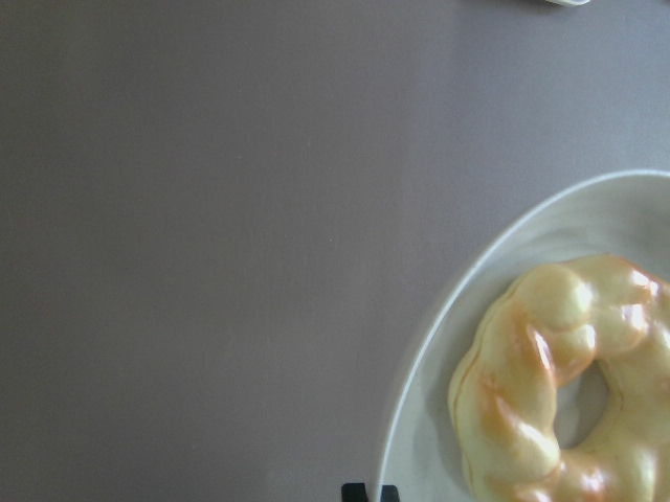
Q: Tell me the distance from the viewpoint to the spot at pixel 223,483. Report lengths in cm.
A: 35.7
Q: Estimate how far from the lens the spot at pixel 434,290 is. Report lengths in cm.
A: 40.6
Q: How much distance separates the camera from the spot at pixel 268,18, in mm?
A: 339
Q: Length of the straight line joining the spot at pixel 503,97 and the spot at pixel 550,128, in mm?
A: 56
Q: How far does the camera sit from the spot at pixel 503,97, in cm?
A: 41.1
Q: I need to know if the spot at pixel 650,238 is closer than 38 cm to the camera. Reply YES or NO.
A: YES
